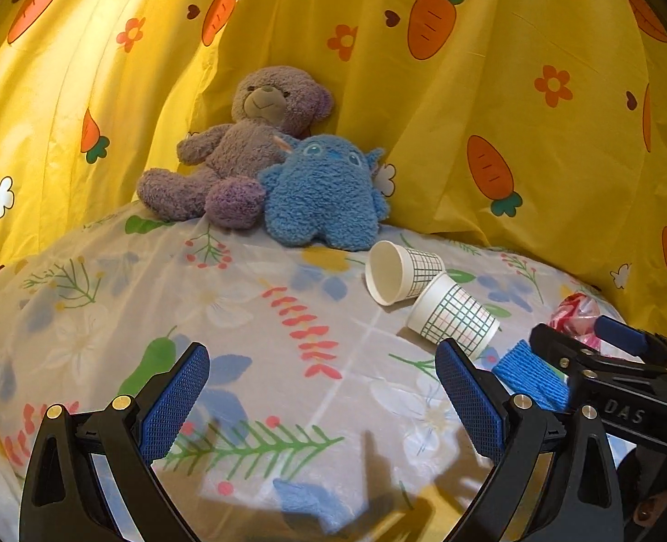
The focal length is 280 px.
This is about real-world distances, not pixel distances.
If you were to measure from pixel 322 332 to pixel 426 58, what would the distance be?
17.98 inches

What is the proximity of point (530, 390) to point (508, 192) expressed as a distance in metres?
0.382

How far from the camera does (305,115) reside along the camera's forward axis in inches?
18.23

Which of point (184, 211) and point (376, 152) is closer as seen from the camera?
point (184, 211)

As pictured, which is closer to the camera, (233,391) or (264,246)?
(233,391)

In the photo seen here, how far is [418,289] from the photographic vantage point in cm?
29.5

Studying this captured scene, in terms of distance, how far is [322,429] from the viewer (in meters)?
0.170

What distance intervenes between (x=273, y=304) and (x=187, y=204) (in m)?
0.245

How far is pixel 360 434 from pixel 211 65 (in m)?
0.653

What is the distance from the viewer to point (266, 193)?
37.9cm

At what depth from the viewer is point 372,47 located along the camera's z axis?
1.135 ft

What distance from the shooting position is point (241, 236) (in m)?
0.372

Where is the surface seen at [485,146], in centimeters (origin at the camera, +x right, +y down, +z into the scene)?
(27.4, -22.0, 41.0)

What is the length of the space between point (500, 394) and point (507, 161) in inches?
19.38

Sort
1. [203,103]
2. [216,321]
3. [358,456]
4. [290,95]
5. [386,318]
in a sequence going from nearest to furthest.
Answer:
[358,456] → [216,321] → [386,318] → [290,95] → [203,103]

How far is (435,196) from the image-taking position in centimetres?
40.0

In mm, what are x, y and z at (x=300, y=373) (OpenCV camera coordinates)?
(-26, 81, 211)

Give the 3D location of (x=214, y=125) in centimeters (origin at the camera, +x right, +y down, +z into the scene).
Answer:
(-25.7, -32.0, 51.3)

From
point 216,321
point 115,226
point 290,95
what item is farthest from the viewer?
point 290,95

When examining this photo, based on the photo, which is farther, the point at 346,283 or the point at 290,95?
the point at 290,95

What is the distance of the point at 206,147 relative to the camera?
1.517 ft

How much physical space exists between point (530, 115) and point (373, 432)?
53.7 cm

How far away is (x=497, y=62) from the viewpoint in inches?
12.54
